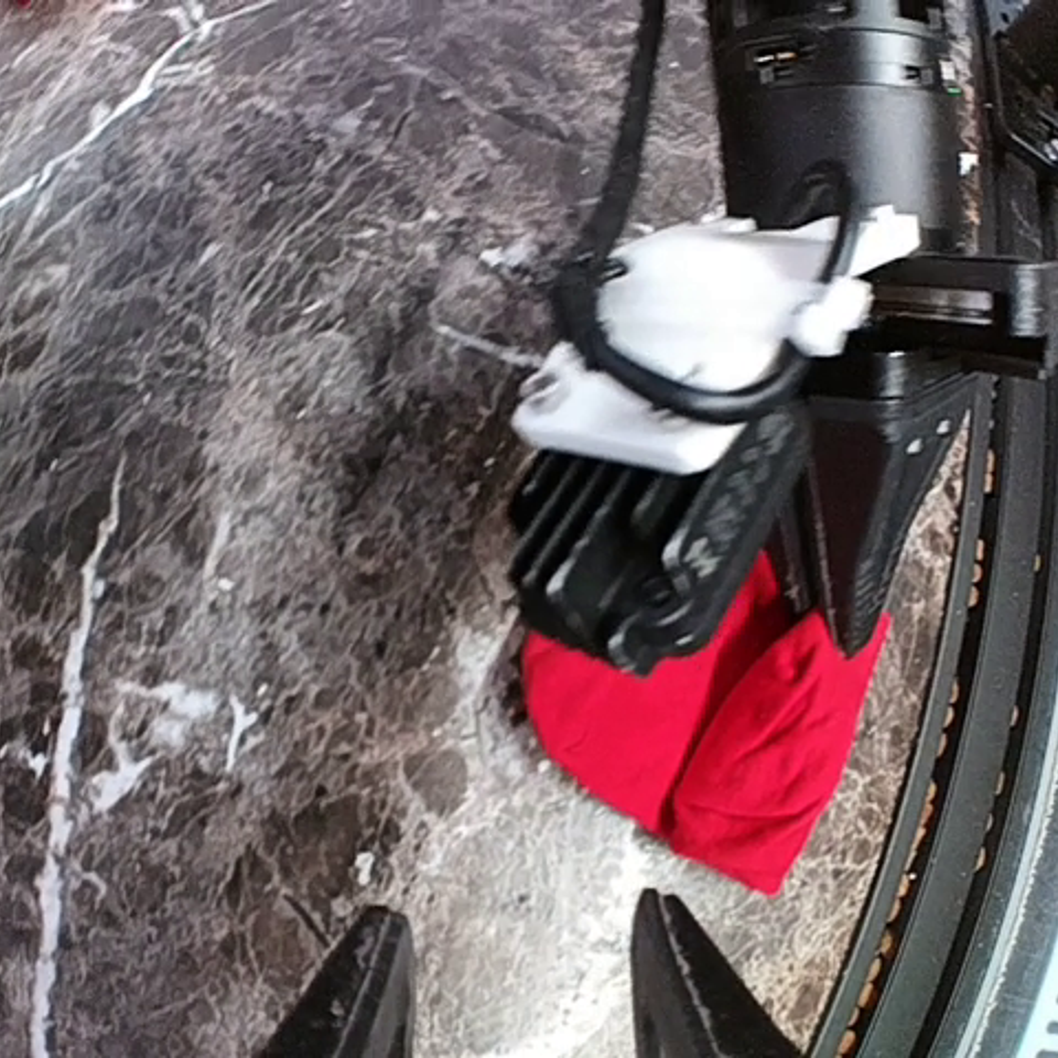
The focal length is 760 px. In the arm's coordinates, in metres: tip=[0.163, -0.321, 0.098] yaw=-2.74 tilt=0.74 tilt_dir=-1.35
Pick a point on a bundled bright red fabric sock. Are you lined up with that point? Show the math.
Bundled bright red fabric sock: at (724, 750)
Spot straight below the gripper: (460, 855)
Offset right in the image: about 0.062 m
Offset up in the image: about 0.024 m
Image right, in the arm's axes = (cos(yaw), sin(yaw)) = (cos(-2.74), sin(-2.74)) = (-0.920, -0.391)
Image up, in the arm's axes = (-sin(yaw), cos(yaw)) = (0.391, -0.920)
Move = offset right * image right + offset up * image up = 0.062 * (-0.920, -0.391) + 0.024 * (0.391, -0.920) = (-0.048, -0.046) m
Target = tip + move = (0.163, -0.321) + (-0.048, -0.046) = (0.115, -0.367) m
Length of the move = sqrt((-0.048)^2 + (-0.046)^2) = 0.066 m
Lined up (within 0.02 m)? 0.066 >= 0.02, so no
